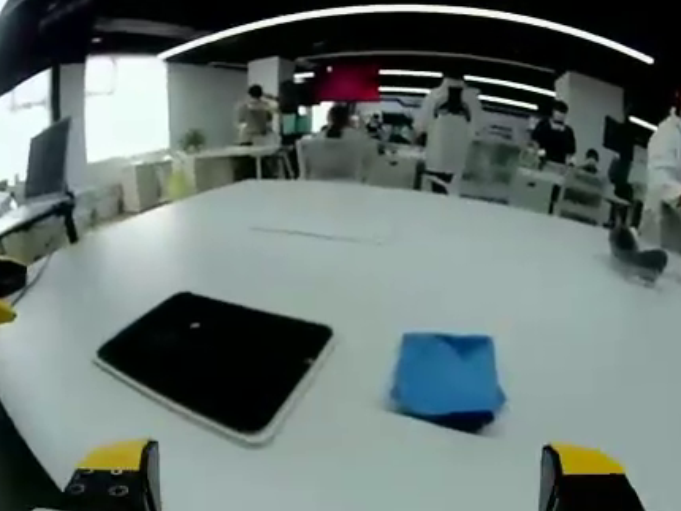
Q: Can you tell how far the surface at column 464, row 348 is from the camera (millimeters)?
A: 293 millimeters
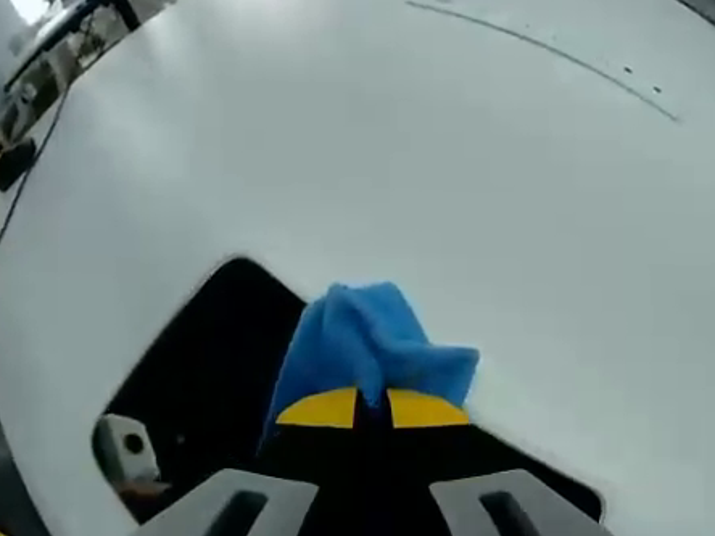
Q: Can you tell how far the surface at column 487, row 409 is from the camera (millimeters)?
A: 132 millimeters
